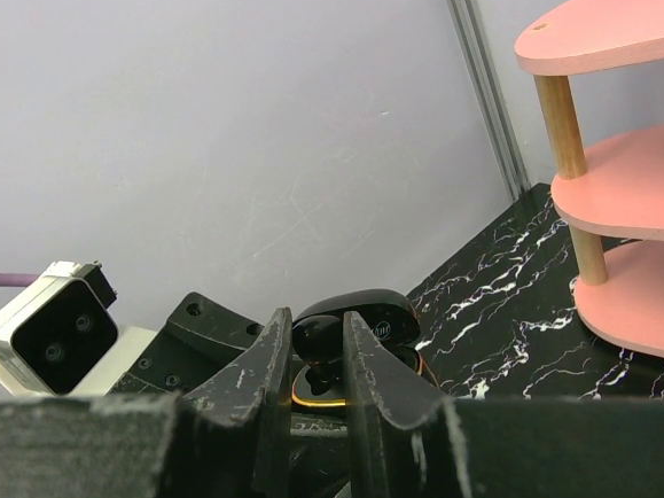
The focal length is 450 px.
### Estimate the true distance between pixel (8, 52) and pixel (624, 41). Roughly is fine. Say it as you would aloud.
five hundred ninety-four millimetres

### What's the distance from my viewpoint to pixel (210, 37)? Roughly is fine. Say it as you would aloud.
five hundred seventy-seven millimetres

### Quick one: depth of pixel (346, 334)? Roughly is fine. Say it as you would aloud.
one hundred twenty-three millimetres

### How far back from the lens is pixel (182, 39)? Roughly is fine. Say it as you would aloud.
five hundred sixty-four millimetres

